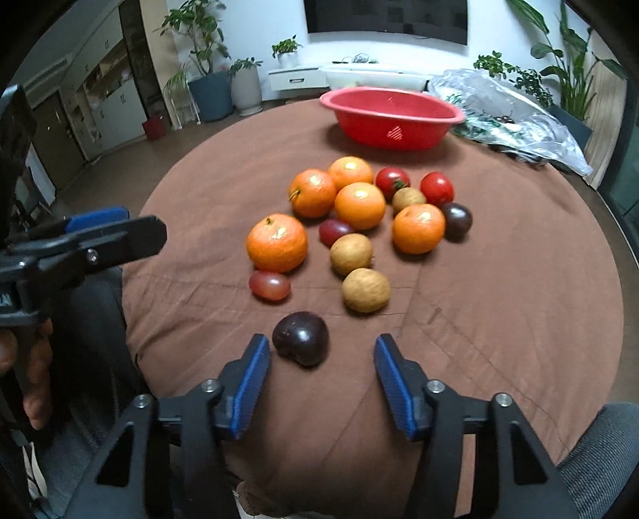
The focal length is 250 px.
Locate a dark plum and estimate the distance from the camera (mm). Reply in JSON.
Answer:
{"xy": [300, 338], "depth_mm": 118}

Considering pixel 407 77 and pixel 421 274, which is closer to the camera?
pixel 421 274

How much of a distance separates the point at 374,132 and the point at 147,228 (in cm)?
25.5

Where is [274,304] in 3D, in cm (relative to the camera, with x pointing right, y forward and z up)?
(-2.8, 14.9, -1.7)

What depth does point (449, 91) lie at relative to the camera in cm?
28.1

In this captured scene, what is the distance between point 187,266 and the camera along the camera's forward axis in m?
0.18

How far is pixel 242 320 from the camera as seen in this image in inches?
5.67

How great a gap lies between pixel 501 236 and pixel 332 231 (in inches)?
5.97

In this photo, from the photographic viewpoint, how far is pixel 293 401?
0.12 meters

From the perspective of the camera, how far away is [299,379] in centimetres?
12.2

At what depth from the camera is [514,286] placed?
141mm

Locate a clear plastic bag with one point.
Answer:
(515, 116)

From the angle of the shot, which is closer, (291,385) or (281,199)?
(291,385)

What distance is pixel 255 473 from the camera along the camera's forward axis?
9.1 centimetres

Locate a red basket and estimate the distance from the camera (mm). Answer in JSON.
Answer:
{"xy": [391, 118], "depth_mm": 205}

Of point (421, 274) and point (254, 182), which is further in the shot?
point (254, 182)

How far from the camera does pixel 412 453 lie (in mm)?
91

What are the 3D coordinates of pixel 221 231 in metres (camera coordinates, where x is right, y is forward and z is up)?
(-0.088, 0.201, 0.040)

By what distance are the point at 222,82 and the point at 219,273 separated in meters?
2.54

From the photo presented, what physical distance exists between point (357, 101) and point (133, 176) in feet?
7.43
